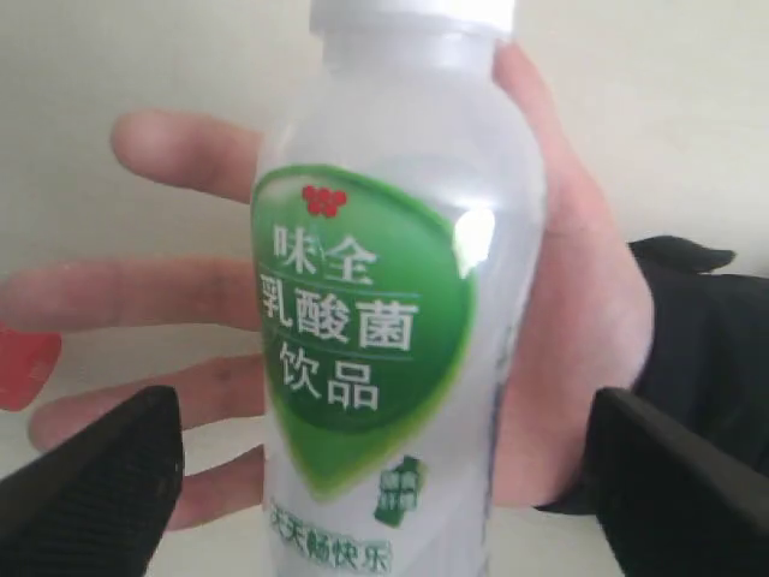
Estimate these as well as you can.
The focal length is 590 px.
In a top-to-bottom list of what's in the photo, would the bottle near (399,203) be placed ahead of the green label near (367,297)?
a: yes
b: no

a

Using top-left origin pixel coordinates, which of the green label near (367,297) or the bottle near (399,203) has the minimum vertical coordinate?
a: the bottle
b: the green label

a

